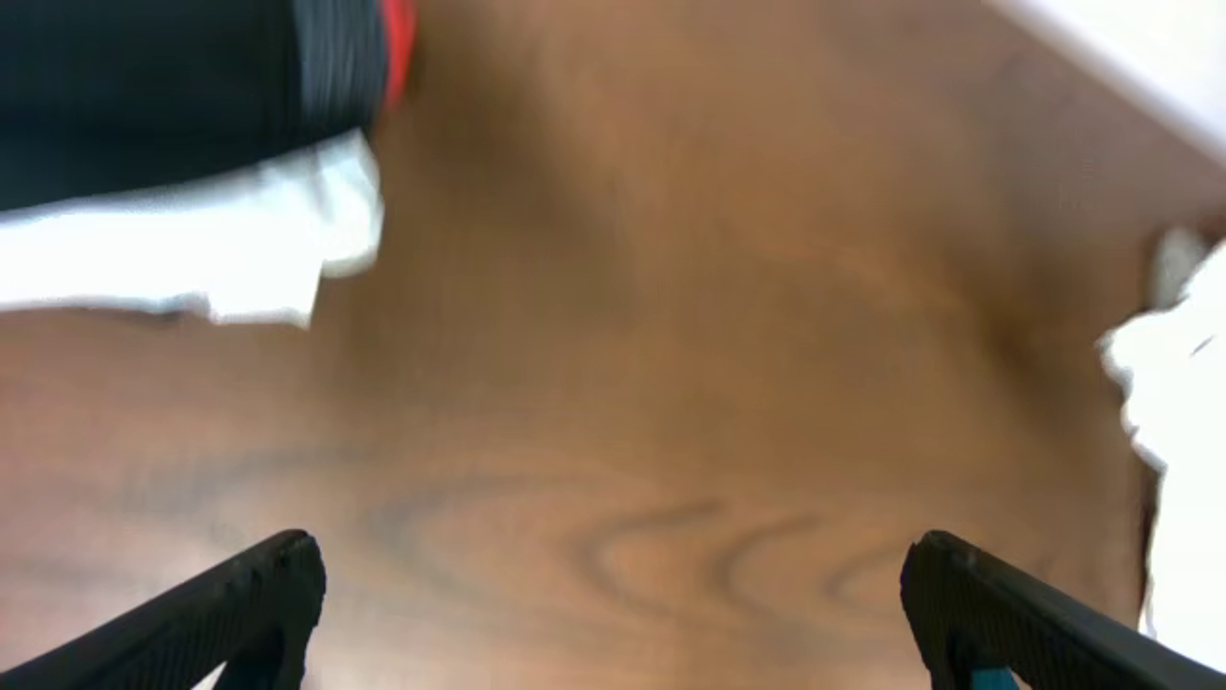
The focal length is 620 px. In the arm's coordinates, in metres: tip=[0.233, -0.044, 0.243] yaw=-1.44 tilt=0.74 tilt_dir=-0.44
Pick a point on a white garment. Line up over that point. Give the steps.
White garment: at (219, 246)
Going straight down, the gripper lands at: (395, 475)
Error right in the image ≈ -0.080 m
Error up in the image ≈ 0.095 m
Image right, in the arm's axes = (cos(yaw), sin(yaw)) = (cos(-1.44), sin(-1.44)) = (0.130, -0.991)
Image up, in the arm's axes = (-sin(yaw), cos(yaw)) = (0.991, 0.130)
Move = error right * image right + error up * image up = -0.080 * (0.130, -0.991) + 0.095 * (0.991, 0.130) = (0.084, 0.092) m
Target = tip + move = (0.233, -0.044) + (0.084, 0.092) = (0.317, 0.048) m
Distance to move = sqrt(0.084^2 + 0.092^2) = 0.125 m
Lined up already (within 0.02 m)? 0.125 >= 0.02, so no
